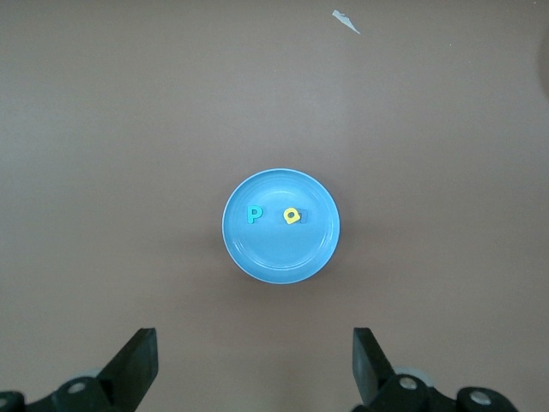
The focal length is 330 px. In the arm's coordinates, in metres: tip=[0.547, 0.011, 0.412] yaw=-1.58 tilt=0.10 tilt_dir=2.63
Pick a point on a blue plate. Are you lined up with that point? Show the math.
Blue plate: pixel (257, 257)
Where the gripper would land: (282, 203)
Gap right in the picture ≈ -0.045 m
Gap up in the picture ≈ -0.091 m
Picture right, in the arm's axes = (cos(yaw), sin(yaw)) = (cos(-1.58), sin(-1.58)) = (-0.009, -1.000)
Picture up, in the arm's axes = (-sin(yaw), cos(yaw)) = (1.000, -0.009)
Move = gap right × picture right + gap up × picture up = -0.045 × (-0.009, -1.000) + (-0.091) × (1.000, -0.009) = (-0.091, 0.046) m
Target = tip + move = (0.547, 0.011) + (-0.091, 0.046) = (0.456, 0.057) m
Length of the move = √((-0.091)² + 0.046²) = 0.102 m
Lined up (within 0.02 m)? 0.102 ≥ 0.02, so no
